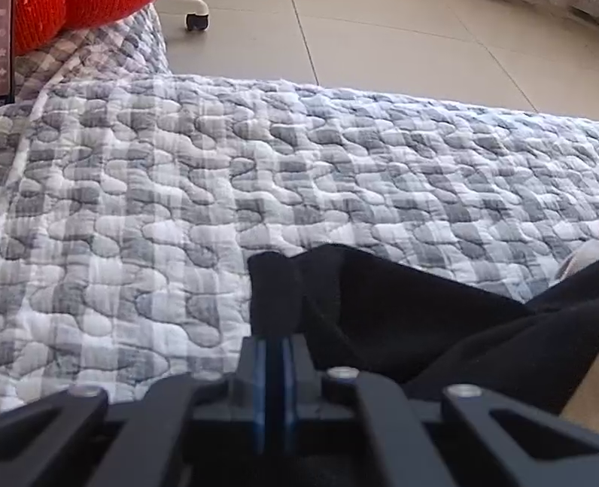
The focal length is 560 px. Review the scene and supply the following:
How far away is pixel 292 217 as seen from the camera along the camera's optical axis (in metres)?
0.314

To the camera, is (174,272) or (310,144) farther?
(310,144)

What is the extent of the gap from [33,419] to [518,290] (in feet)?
0.903

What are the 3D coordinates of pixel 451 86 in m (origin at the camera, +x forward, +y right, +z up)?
(1.392, 0.401, 0.404)

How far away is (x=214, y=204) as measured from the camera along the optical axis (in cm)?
31.1

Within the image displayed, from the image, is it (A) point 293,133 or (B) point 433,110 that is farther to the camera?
(B) point 433,110

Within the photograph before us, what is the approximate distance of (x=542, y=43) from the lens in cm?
179.8

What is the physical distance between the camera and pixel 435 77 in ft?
4.629

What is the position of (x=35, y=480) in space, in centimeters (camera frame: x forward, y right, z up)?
(6.3, -3.4, -3.2)

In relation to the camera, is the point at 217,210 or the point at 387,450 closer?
the point at 387,450

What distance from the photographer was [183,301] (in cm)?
26.1

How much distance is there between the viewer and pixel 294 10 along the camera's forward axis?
1543mm

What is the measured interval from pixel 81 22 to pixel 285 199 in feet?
0.807

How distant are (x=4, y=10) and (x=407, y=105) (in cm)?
31.0

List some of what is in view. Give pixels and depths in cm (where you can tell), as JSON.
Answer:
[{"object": "black garment", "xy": [427, 332]}, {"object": "grey patterned quilt", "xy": [126, 212], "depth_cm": 28.8}]

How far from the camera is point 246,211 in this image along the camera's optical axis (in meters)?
0.313

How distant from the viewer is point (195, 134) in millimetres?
348

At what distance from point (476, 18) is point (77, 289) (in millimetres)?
1912
